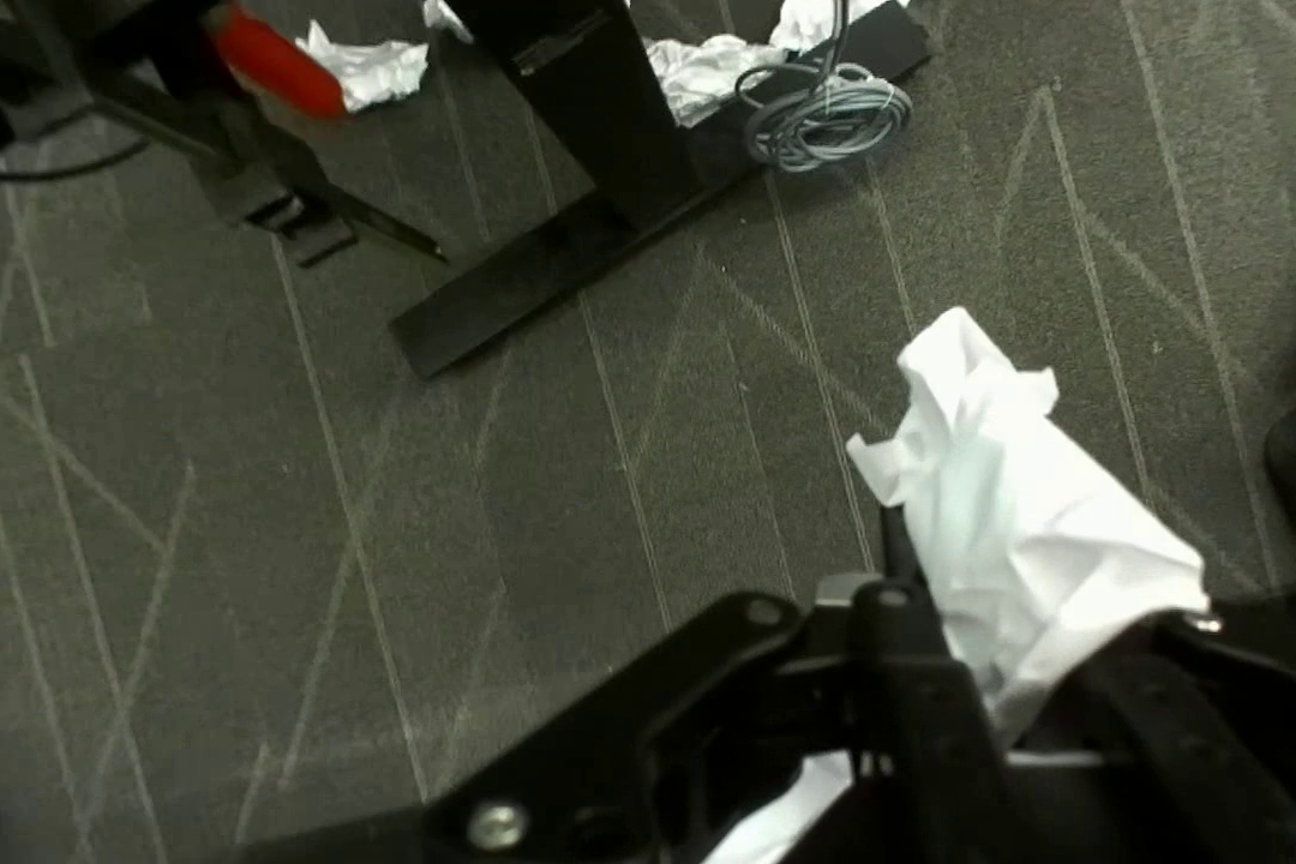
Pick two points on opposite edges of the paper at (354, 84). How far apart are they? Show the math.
True span ≈ 7.2 cm
Edges: (349, 110), (363, 45)
Span in pixels = √((363 - 349)² + (110 - 45)²) = 66 px
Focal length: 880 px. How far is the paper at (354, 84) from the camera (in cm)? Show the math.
Distance = focal length · true span / span in pixels = 880 · 7.2 / 66 = 96.0 cm
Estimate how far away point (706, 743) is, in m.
0.111
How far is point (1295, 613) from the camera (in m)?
0.887
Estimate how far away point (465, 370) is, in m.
0.973
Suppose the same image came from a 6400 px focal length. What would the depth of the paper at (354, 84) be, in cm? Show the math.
Distance = focal length · true span / span in pixels = 6400 · 7.2 / 66 = 698.2 cm
